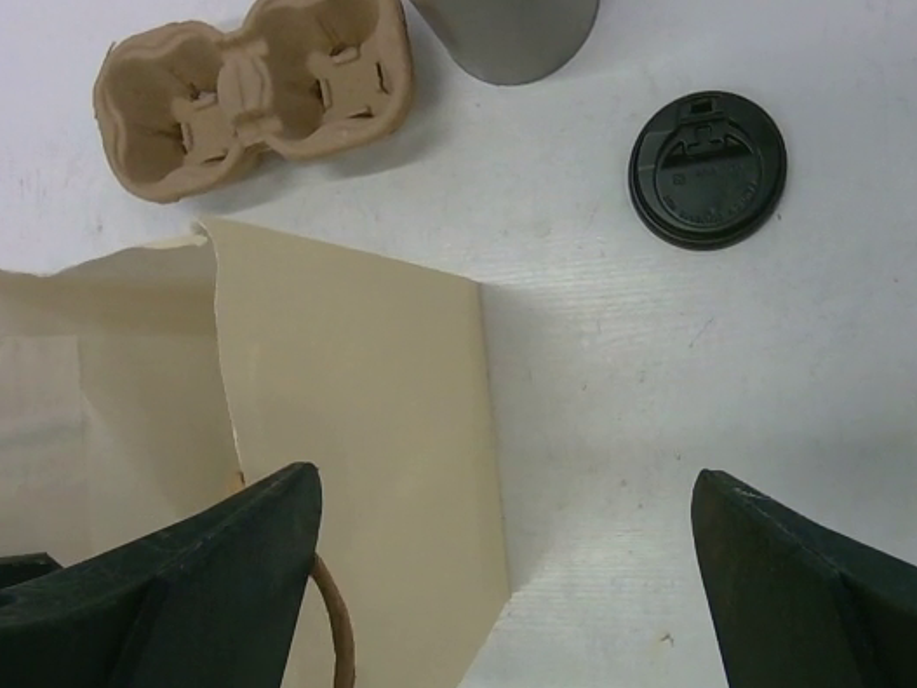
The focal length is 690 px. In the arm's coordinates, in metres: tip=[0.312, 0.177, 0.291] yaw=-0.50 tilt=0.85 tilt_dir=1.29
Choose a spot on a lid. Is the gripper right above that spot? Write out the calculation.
Lid: at (709, 168)
Where the gripper would land: (621, 404)
Offset right in the image ≈ 0.051 m
Offset up in the image ≈ 0.137 m
Image right, in the arm's axes = (cos(yaw), sin(yaw)) = (cos(-0.50), sin(-0.50)) = (0.878, -0.479)
Image up, in the arm's axes = (-sin(yaw), cos(yaw)) = (0.479, 0.878)
Move = offset right * image right + offset up * image up = 0.051 * (0.878, -0.479) + 0.137 * (0.479, 0.878) = (0.110, 0.096) m
Target = tip + move = (0.312, 0.177) + (0.110, 0.096) = (0.422, 0.273) m
Length of the move = sqrt(0.110^2 + 0.096^2) = 0.146 m
Lined up (within 0.02 m)? 0.146 >= 0.02, so no
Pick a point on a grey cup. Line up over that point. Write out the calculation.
Grey cup: at (503, 23)
Where the gripper would land: (621, 404)
Offset right in the image ≈ -0.056 m
Offset up in the image ≈ 0.203 m
Image right, in the arm's axes = (cos(yaw), sin(yaw)) = (cos(-0.50), sin(-0.50)) = (0.878, -0.479)
Image up, in the arm's axes = (-sin(yaw), cos(yaw)) = (0.479, 0.878)
Move = offset right * image right + offset up * image up = -0.056 * (0.878, -0.479) + 0.203 * (0.479, 0.878) = (0.048, 0.205) m
Target = tip + move = (0.312, 0.177) + (0.048, 0.205) = (0.360, 0.382) m
Length of the move = sqrt(0.048^2 + 0.205^2) = 0.211 m
Lined up to begin with (within 0.02 m)? 0.211 >= 0.02, so no
